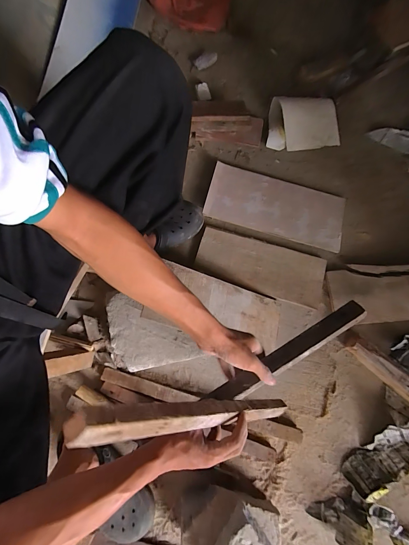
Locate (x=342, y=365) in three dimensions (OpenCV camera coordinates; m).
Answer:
(0.356, 0.242, 0.728)

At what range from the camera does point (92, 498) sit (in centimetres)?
30.4

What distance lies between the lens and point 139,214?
0.468 metres

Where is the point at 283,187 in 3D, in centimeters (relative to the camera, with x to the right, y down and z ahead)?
(23.2, -25.5, 81.0)

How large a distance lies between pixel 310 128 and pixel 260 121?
16.6 cm

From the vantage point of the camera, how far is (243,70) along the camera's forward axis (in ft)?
3.236

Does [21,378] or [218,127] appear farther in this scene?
[218,127]

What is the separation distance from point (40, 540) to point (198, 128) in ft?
2.915

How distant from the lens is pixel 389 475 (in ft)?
2.172

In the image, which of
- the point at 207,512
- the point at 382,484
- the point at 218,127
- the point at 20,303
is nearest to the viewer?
the point at 20,303

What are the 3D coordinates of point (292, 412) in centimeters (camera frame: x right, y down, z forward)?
(21.6, 34.9, 69.1)

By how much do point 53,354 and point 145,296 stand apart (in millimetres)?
321

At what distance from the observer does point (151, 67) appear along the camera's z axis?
10.44 inches

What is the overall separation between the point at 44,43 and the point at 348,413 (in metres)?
1.370

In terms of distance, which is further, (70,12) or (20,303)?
(70,12)

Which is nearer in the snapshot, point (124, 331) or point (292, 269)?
point (124, 331)

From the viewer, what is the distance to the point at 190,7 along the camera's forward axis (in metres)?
0.925

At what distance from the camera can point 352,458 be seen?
67.5 cm

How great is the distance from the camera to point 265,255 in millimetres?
761

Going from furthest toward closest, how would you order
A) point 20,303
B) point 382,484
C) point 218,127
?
point 218,127
point 382,484
point 20,303

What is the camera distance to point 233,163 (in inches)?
33.51

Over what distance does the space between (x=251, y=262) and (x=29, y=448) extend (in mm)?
605

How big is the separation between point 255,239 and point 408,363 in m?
0.520
